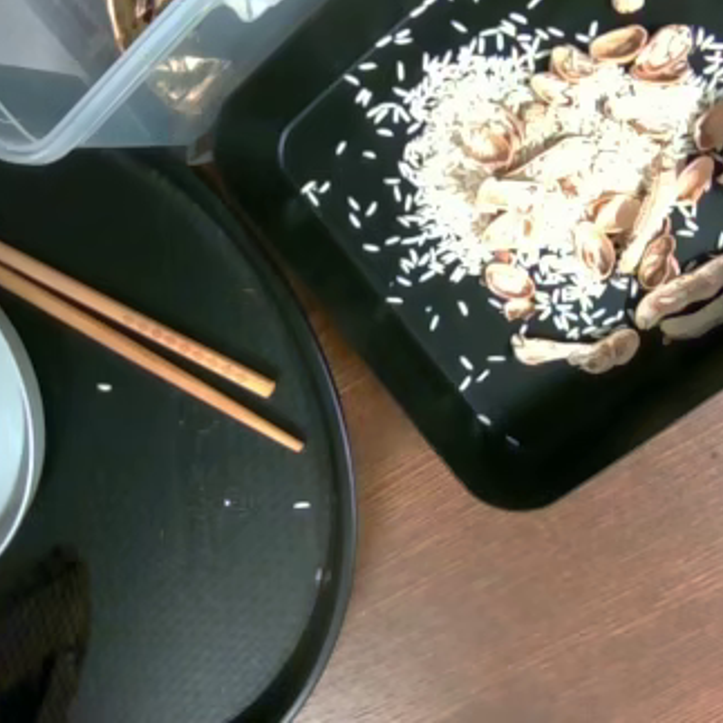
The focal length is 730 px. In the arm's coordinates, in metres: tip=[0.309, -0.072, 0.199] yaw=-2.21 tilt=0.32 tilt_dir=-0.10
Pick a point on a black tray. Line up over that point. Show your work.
Black tray: pixel (204, 518)
Where the gripper would land: (517, 330)
Offset right in the image ≈ -0.141 m
Offset up in the image ≈ -0.094 m
Image right, in the arm's axes = (cos(yaw), sin(yaw)) = (cos(-2.21), sin(-2.21)) = (-0.597, -0.803)
Image up, in the arm's axes = (-sin(yaw), cos(yaw)) = (0.803, -0.597)
Move = offset right · image right + offset up · image up = -0.141 · (-0.597, -0.803) + (-0.094) · (0.803, -0.597) = (0.009, 0.169) m
New position = tip + move = (0.309, -0.072) + (0.009, 0.169) = (0.318, 0.097) m
Length of the move = √(0.009² + 0.169²) = 0.169 m
Lined up already (within 0.02 m)? 0.169 ≥ 0.02, so no
